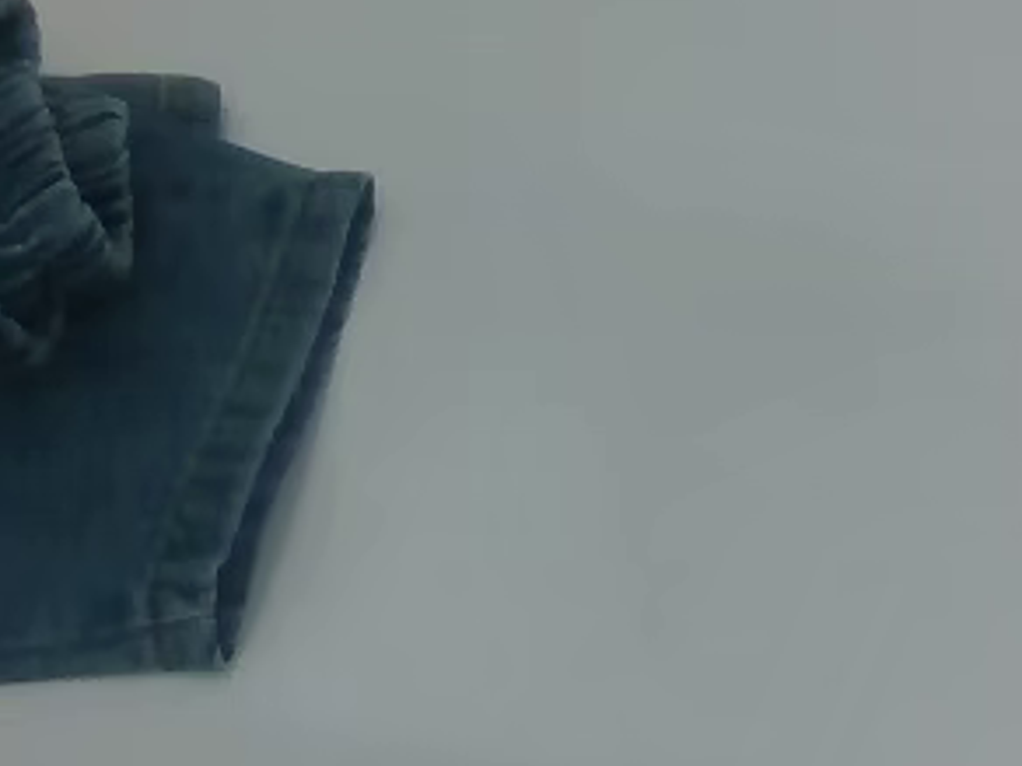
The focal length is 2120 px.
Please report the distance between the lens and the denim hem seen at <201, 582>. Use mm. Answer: 536 millimeters
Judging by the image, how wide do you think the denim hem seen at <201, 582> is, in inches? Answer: 0.9 inches
